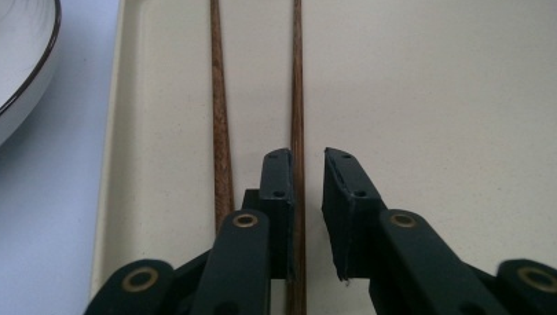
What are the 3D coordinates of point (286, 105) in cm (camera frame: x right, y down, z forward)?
(0.4, -2.5, 14.3)

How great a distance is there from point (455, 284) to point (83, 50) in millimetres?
189

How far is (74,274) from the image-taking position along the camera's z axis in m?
0.100

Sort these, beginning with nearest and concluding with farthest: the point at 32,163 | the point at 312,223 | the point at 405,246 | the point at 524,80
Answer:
1. the point at 405,246
2. the point at 312,223
3. the point at 32,163
4. the point at 524,80

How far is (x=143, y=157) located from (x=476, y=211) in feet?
0.449

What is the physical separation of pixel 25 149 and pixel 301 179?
0.382ft

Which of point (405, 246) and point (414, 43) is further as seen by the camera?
point (414, 43)

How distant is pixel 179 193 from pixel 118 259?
0.099 ft

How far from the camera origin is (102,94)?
142 mm

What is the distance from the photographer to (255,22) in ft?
0.576

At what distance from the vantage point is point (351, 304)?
0.099 metres

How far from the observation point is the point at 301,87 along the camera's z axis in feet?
0.491

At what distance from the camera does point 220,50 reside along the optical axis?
0.523 feet

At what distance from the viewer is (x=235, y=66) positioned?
155 millimetres

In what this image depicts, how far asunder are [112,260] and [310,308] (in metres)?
0.065

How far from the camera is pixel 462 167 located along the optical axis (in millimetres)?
131

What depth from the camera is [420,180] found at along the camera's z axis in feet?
0.412

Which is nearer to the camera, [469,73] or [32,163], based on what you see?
[32,163]

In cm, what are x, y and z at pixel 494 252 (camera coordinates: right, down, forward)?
(8.1, 3.6, 11.1)

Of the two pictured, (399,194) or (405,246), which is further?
(399,194)

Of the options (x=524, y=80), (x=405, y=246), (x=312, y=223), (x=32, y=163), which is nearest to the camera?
(x=405, y=246)

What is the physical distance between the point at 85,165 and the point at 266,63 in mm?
97

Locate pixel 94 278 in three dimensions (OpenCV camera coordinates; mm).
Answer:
(-48, 32, 78)
